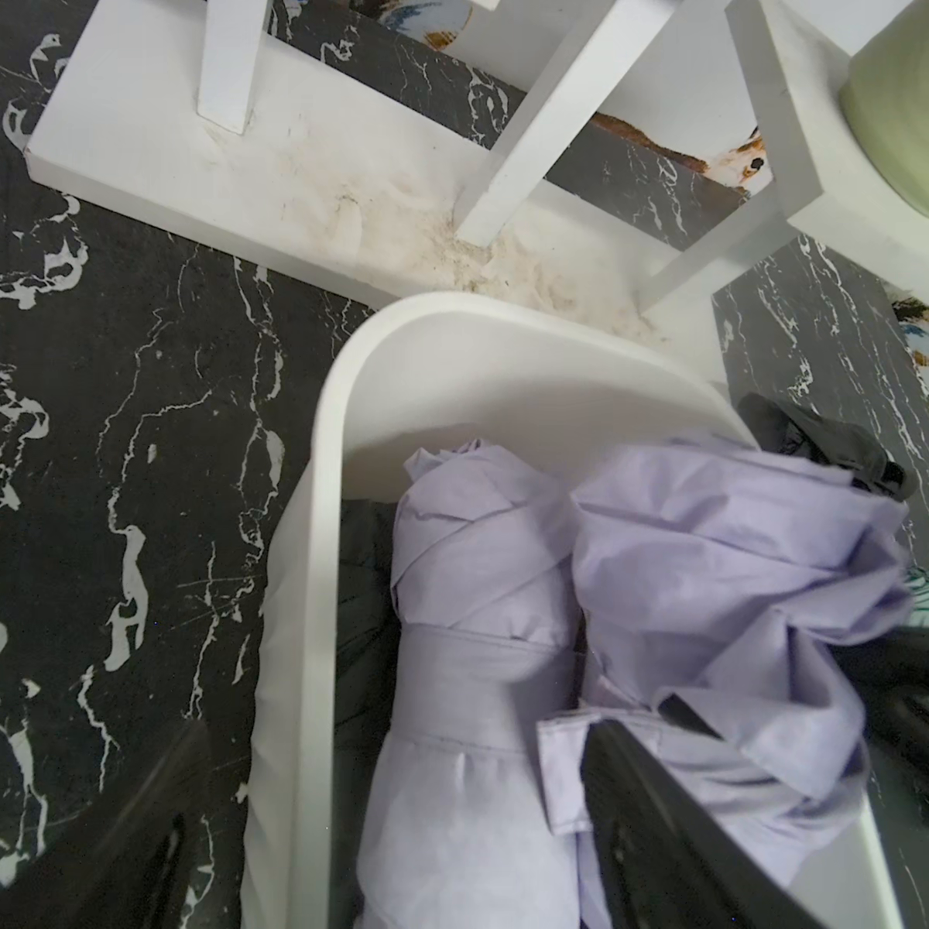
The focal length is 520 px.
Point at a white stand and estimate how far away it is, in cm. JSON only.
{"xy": [613, 33], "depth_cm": 22.2}
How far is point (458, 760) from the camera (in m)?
0.130
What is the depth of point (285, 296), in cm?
27.9
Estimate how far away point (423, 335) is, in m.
0.142
